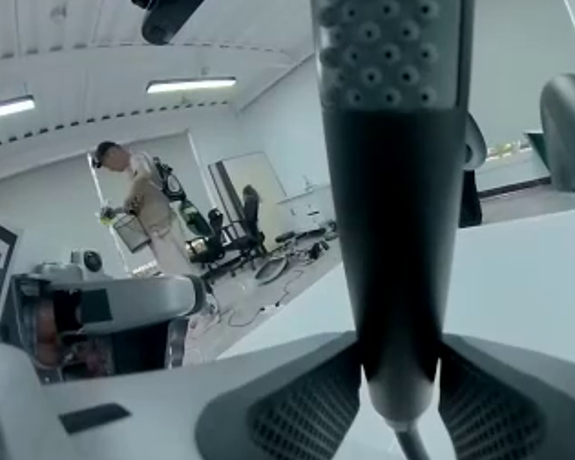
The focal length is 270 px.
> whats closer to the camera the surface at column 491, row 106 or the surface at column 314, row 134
surface at column 491, row 106
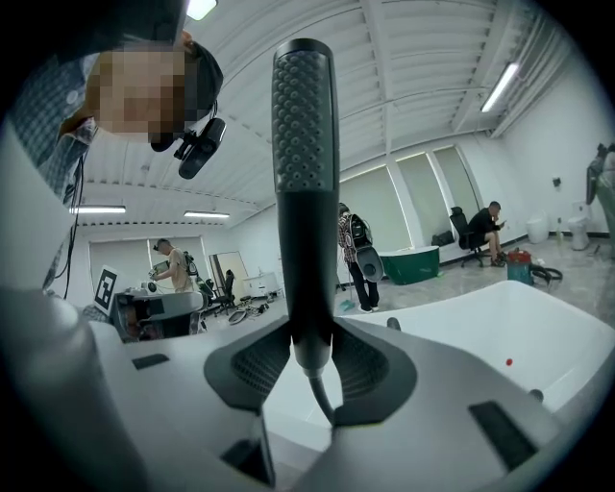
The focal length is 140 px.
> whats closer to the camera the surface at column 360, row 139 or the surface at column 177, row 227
surface at column 360, row 139
